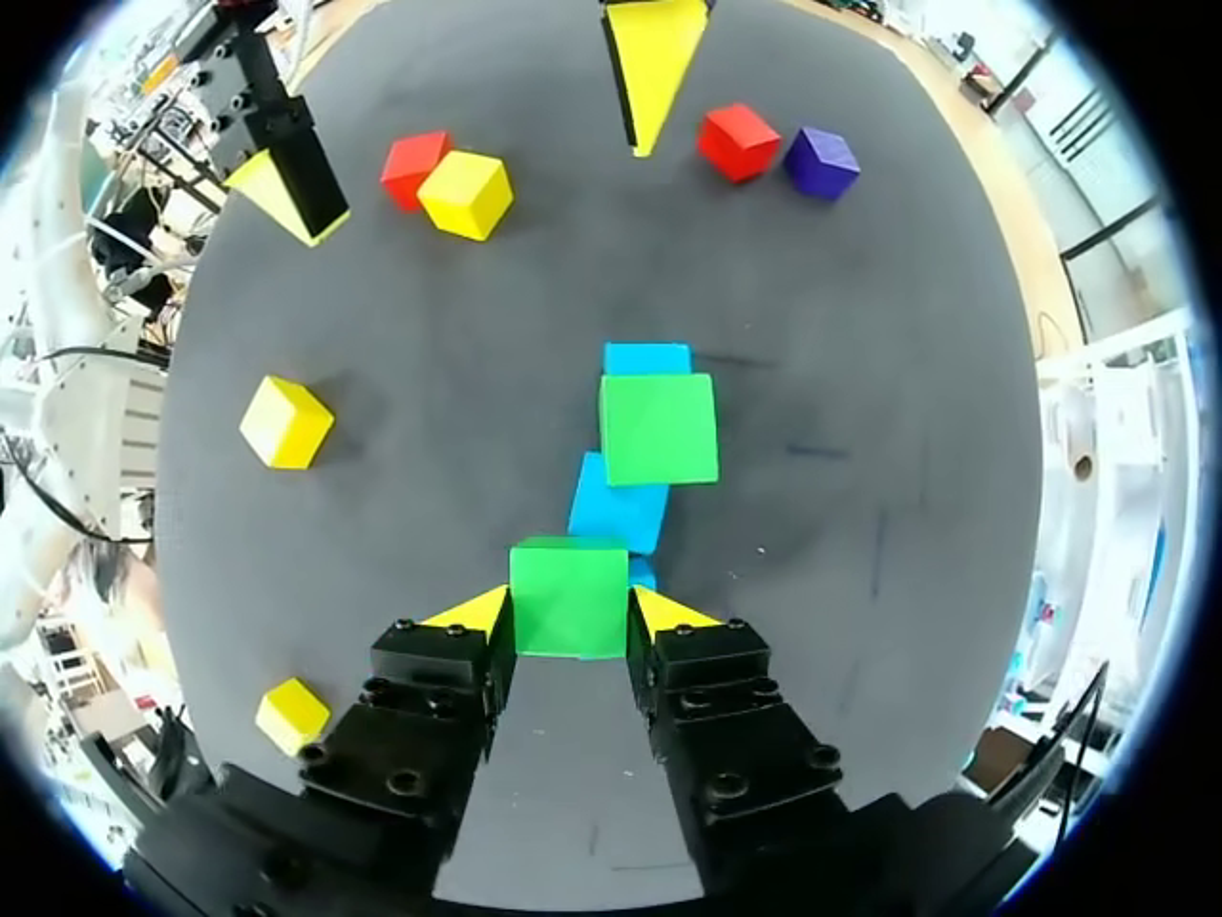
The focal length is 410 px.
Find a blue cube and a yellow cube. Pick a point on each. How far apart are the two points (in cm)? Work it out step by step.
Blue cube: pixel (625, 514), depth ≈ 13.2 cm
Yellow cube: pixel (287, 421), depth ≈ 13.6 cm
Offset across the image ≈ 14.2 cm
Depth offset = 13.6 - 13.2 = 0.4 cm
Straight-line distance = sqrt(offset across the image^2 + depth offset^2) = sqrt(14.2^2 + 0.4^2) = 14.2 cm
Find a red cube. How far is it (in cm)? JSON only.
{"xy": [736, 142], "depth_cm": 14.6}
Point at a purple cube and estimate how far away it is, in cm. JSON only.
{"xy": [821, 163], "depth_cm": 14.4}
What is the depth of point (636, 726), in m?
0.153
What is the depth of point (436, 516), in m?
0.163
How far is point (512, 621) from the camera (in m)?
0.095
